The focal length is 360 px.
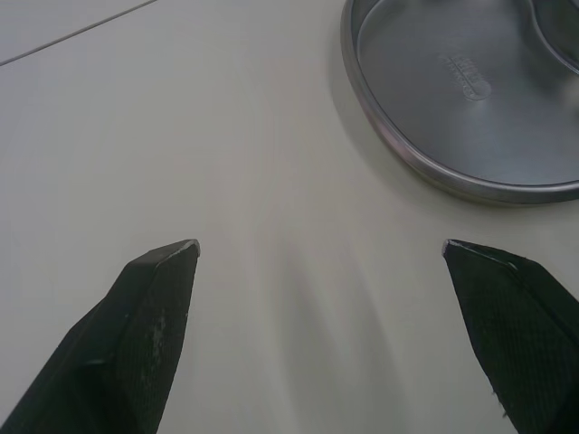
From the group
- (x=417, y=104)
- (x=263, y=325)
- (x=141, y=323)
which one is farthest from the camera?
(x=417, y=104)

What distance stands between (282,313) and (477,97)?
5.71 inches

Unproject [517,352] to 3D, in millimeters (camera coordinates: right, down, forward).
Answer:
(44, 26, 69)

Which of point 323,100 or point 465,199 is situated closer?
point 465,199

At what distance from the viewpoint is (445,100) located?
0.599 ft

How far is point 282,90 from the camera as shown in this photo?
0.210 meters

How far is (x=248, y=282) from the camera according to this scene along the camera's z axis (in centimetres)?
16.6

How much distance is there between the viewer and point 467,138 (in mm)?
171

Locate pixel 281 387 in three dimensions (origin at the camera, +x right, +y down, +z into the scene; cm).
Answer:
(-0.4, 7.0, 14.5)

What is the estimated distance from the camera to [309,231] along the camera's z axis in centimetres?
17.0

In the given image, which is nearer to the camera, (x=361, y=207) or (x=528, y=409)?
(x=528, y=409)

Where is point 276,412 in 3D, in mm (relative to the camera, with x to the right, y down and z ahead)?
(-7, 78, 141)

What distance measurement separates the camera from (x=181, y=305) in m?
0.084

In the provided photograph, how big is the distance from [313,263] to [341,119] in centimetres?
8.2

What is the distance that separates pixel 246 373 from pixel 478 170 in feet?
0.451

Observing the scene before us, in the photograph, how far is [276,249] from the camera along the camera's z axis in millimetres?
170

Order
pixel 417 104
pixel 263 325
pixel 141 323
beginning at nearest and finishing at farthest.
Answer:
1. pixel 141 323
2. pixel 263 325
3. pixel 417 104

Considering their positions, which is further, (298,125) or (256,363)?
(298,125)

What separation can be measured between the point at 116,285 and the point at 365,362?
0.108 m

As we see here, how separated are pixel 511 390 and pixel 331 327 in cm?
8.6

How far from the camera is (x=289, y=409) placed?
0.464 ft

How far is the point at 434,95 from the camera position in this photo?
185mm

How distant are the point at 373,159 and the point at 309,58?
0.273 feet
